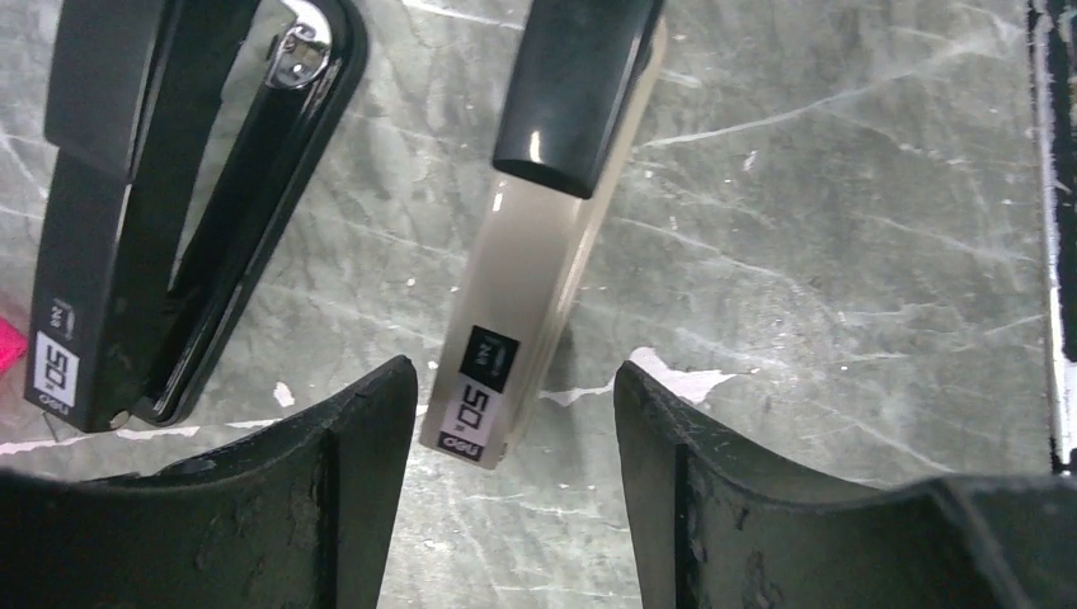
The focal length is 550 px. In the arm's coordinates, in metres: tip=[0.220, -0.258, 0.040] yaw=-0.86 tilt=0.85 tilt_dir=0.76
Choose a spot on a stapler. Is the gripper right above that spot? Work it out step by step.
Stapler: pixel (132, 324)
Where the gripper would land: (514, 372)
Error right in the image ≈ -0.108 m
Error up in the image ≈ 0.012 m
Image right, in the arm's axes = (cos(yaw), sin(yaw)) = (cos(-0.86), sin(-0.86)) = (0.652, -0.758)
Image up, in the arm's axes = (-sin(yaw), cos(yaw)) = (0.758, 0.652)
Move = error right × image right + error up × image up = -0.108 × (0.652, -0.758) + 0.012 × (0.758, 0.652) = (-0.061, 0.090) m
Target = tip + move = (0.220, -0.258) + (-0.061, 0.090) = (0.159, -0.168) m
Length of the move = √((-0.061)² + 0.090²) = 0.109 m
Lined up (within 0.02 m)? 0.109 ≥ 0.02, so no
